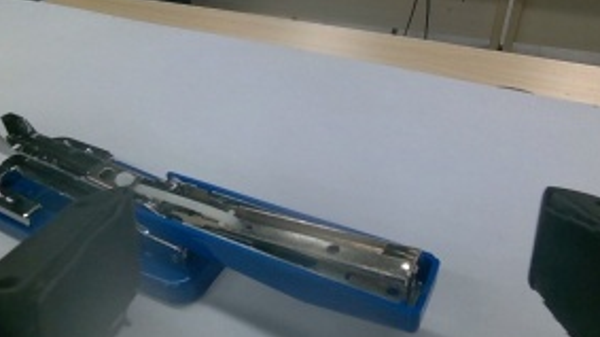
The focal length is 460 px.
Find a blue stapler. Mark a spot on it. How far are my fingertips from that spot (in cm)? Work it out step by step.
Where the fingertips would meet: pixel (328, 212), depth: about 11.2 cm
Blue stapler: pixel (208, 229), depth: about 16.7 cm
Ahead = object depth - fingertip depth = 16.7 - 11.2 = 5.5 cm
Right of the fingertips: about -3.9 cm
Down from the fingertips: about 1.0 cm
Straight-line distance = sqrt(ahead^2 + right^2 + down^2) = sqrt(5.5^2 + (-3.9)^2 + 1.0^2) = 6.8 cm
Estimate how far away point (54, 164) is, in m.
0.20
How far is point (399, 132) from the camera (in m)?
0.26
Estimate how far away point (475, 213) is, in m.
0.21
